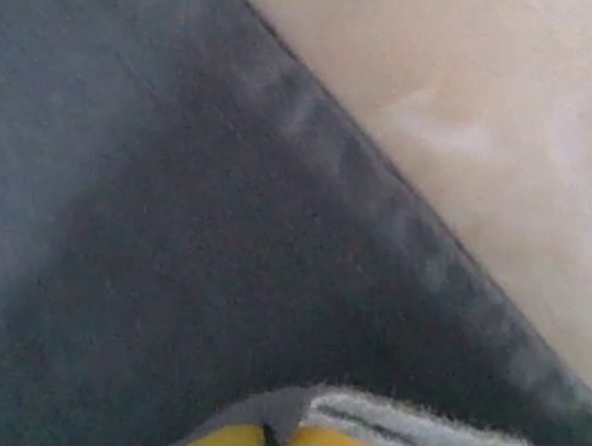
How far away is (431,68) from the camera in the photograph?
0.462 feet

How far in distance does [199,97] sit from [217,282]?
0.111 ft

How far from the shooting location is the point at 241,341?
0.537ft

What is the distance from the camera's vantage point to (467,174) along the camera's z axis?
14.6 cm

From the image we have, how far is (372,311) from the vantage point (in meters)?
0.157

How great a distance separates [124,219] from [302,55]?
0.146ft

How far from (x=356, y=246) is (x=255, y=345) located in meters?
0.027

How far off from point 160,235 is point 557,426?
77 mm

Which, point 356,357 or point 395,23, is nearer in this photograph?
point 395,23

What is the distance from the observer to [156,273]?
0.162 meters

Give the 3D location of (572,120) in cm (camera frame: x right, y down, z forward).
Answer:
(4.4, -1.6, 14.0)

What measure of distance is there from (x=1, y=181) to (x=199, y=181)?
37mm

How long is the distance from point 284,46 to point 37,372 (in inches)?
3.18

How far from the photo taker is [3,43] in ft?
0.495

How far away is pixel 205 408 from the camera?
17.0 centimetres

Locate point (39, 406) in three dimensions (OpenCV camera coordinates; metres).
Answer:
(-0.050, 0.036, 0.176)

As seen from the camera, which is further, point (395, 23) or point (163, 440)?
point (163, 440)

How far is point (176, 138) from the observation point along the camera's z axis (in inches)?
5.99

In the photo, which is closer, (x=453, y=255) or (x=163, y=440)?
(x=453, y=255)

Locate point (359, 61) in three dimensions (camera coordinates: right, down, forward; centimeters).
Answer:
(1.0, -2.6, 14.2)

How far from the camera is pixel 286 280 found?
0.158 meters
